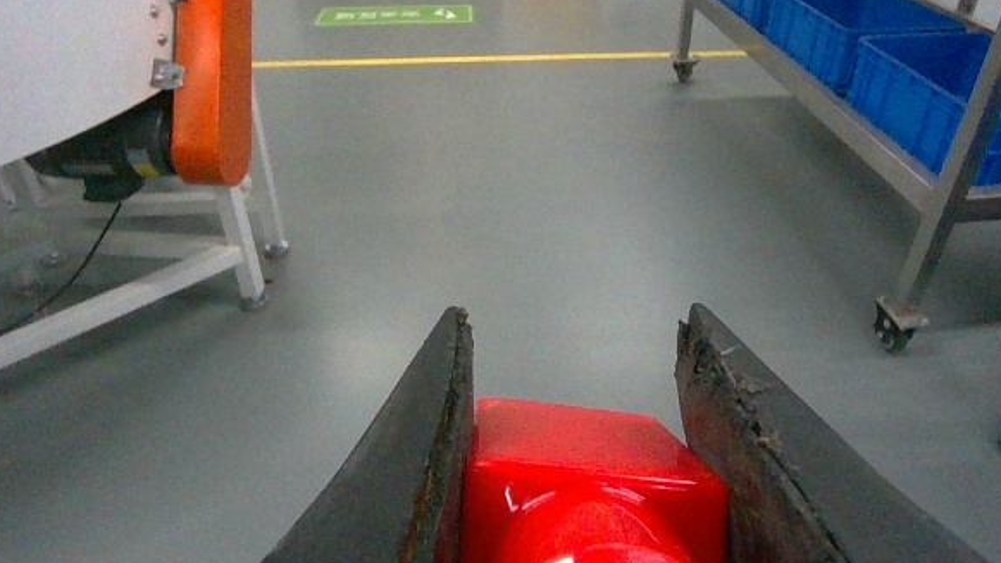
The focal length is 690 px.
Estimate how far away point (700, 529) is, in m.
0.076
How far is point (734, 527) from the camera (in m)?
0.081
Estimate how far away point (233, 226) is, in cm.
149.6
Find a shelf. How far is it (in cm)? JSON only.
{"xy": [972, 104], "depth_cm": 120.8}
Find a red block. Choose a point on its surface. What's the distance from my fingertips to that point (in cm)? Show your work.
Where the fingertips would meet: at (571, 345), depth ~ 10.1 cm
Red block: at (586, 489), depth ~ 7.7 cm
Forward = object depth - fingertip depth = 7.7 - 10.1 = -2.4 cm
Right of the fingertips ~ 0.0 cm
Down from the fingertips ~ 1.0 cm
Total distance = sqrt(forward**2 + right**2 + down**2) = sqrt((-2.4)**2 + 0.0**2 + 1.0**2) = 2.6 cm
